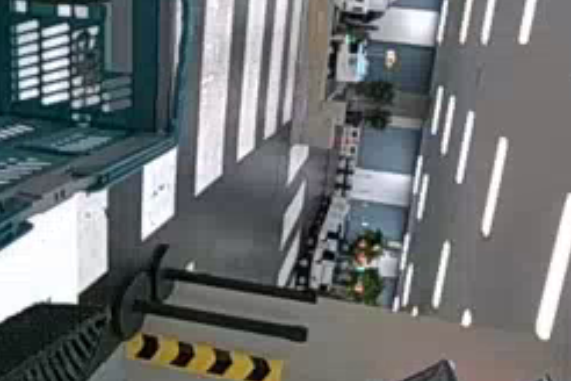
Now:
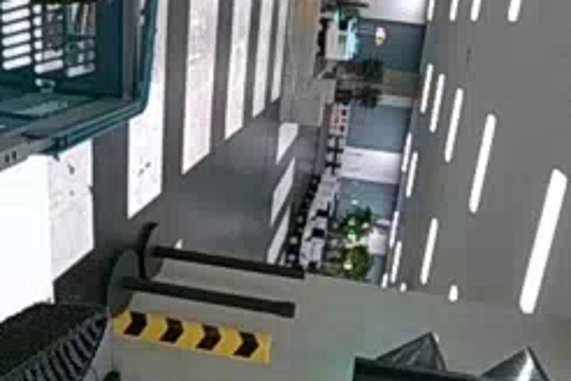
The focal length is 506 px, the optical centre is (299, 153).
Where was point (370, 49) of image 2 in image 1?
[380, 72]
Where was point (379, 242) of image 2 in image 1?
[390, 265]
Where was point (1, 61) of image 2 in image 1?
[40, 96]
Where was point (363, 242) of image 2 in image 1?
[374, 265]
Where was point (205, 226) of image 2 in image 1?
[216, 248]
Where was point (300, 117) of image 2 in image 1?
[311, 139]
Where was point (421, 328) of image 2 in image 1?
[435, 355]
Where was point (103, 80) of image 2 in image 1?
[138, 115]
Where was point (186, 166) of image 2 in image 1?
[199, 187]
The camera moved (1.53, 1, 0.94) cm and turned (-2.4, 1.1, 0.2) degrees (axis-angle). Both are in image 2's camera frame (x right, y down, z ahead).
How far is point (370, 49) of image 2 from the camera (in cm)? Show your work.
In image 1: (380, 72)
Lens distortion: small
Without the rotation = (380, 72) rotated by (2.4, -1.1, -0.2) degrees = (370, 50)
Parallax in y = 50 − 49 = 1 px, too small to triangulate
Depth by eye ≈ 1315.3 cm
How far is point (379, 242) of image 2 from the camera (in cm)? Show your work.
In image 1: (390, 265)
Lens distortion: small
Without the rotation = (390, 265) rotated by (2.4, -1.1, -0.2) degrees = (380, 242)
Parallax in x = 380 − 379 = 1 px, too small to triangulate
Depth by eye ≈ 1379.9 cm
